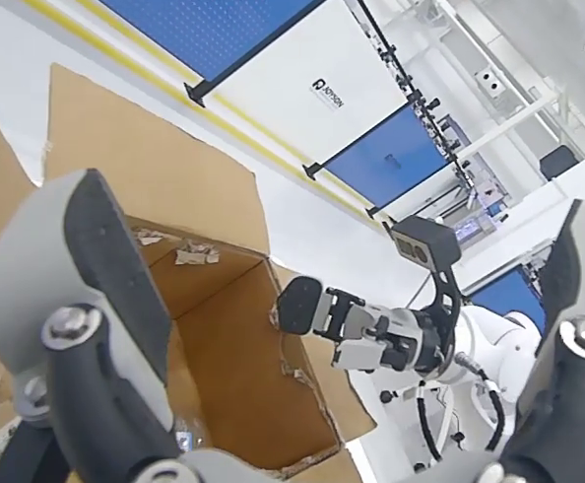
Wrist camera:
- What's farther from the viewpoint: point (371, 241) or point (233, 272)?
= point (371, 241)
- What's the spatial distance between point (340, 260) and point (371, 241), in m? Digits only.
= 1.25
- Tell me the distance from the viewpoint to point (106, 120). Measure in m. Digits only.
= 0.44
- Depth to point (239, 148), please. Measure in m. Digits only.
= 3.06
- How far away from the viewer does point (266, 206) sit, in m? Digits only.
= 2.94
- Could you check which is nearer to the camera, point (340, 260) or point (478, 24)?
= point (340, 260)
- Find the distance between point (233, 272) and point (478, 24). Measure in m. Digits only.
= 9.99
